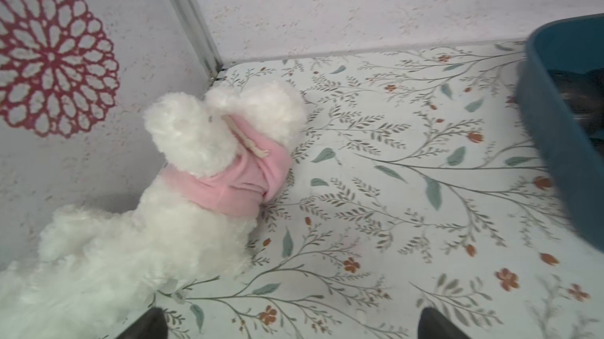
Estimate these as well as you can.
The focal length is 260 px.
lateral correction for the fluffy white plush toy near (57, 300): left 16.2 cm
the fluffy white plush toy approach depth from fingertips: 6.1 cm
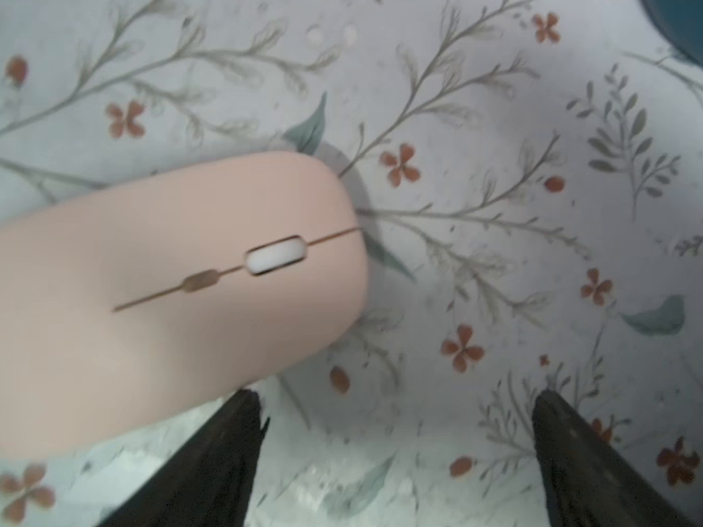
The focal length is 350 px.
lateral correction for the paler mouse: left 6.5 cm
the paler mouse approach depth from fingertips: 1.1 cm
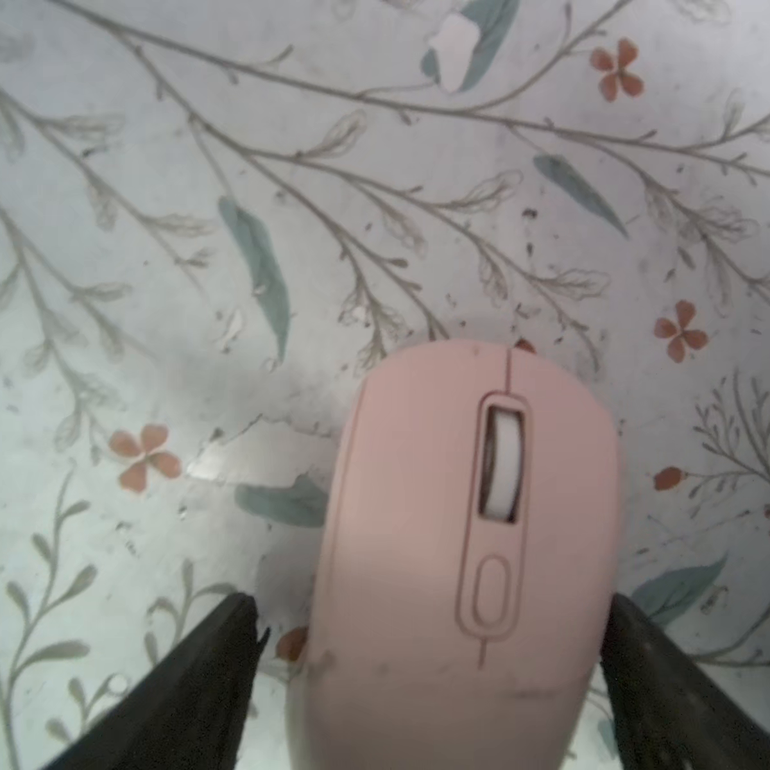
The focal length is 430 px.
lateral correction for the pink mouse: right 0.6 cm
